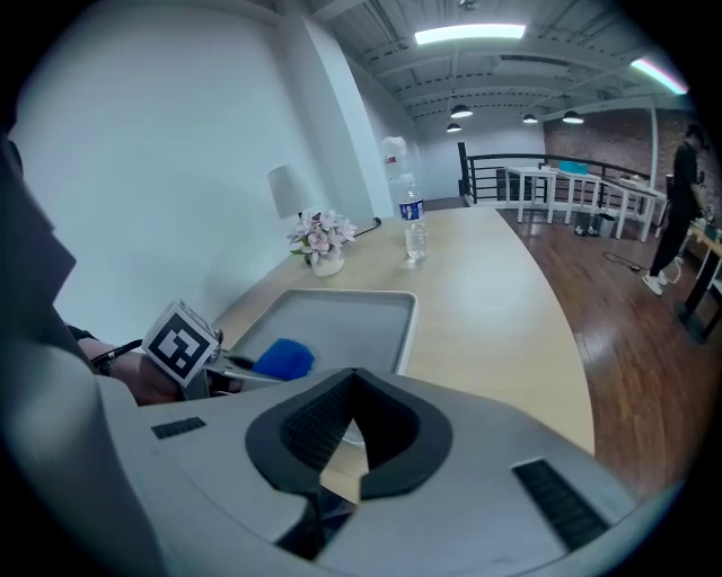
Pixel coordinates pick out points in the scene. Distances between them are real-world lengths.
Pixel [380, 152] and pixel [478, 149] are 452 centimetres apart.
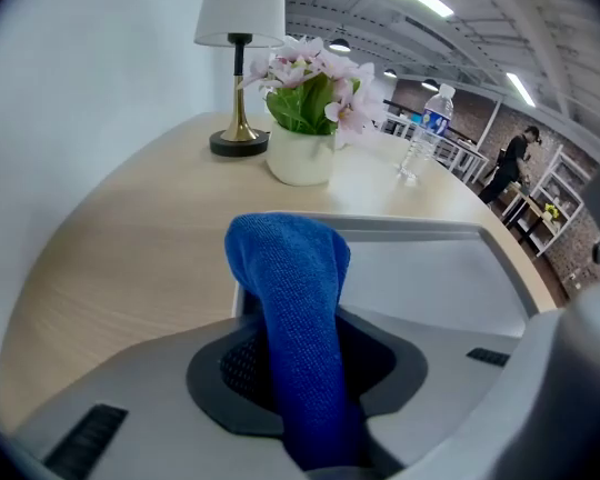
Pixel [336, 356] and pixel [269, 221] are 8 centimetres apart.
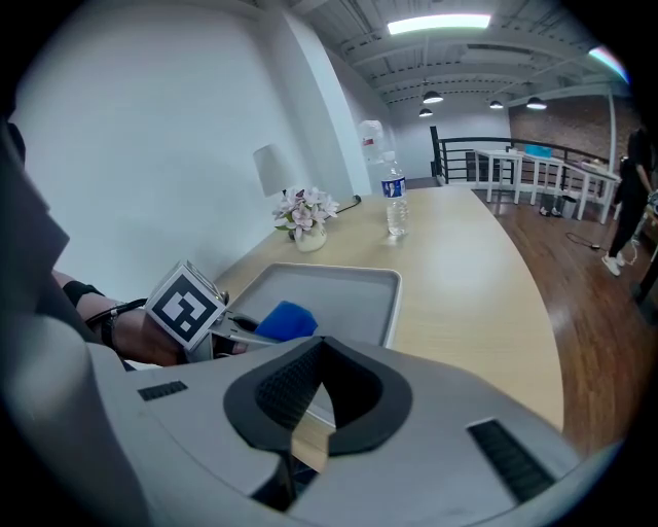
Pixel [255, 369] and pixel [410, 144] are 590 centimetres apart.
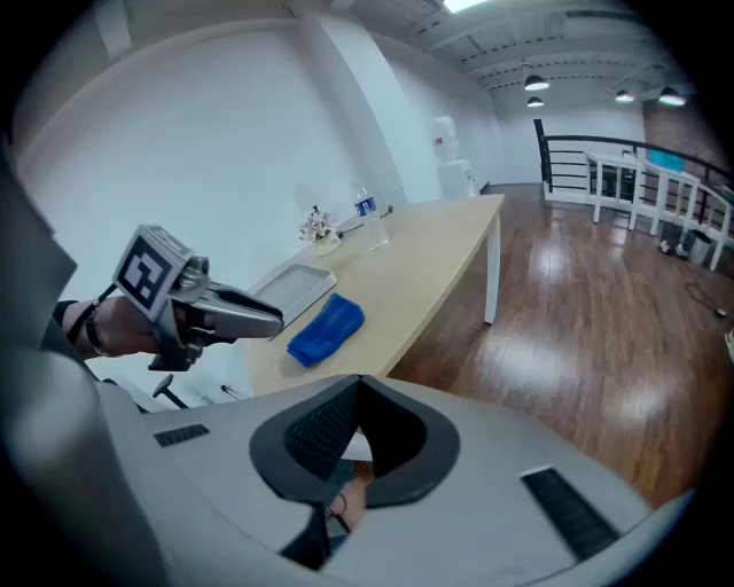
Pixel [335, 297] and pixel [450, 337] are 123 centimetres apart.
